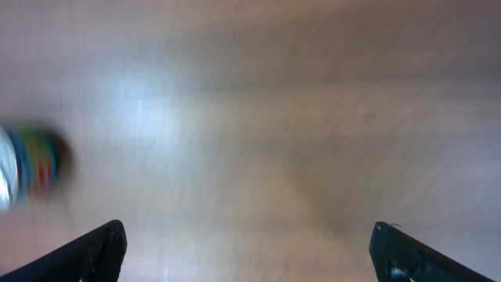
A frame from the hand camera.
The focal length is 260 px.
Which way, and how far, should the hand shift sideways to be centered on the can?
17.9 cm left.
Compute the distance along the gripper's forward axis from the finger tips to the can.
~10.4 cm.
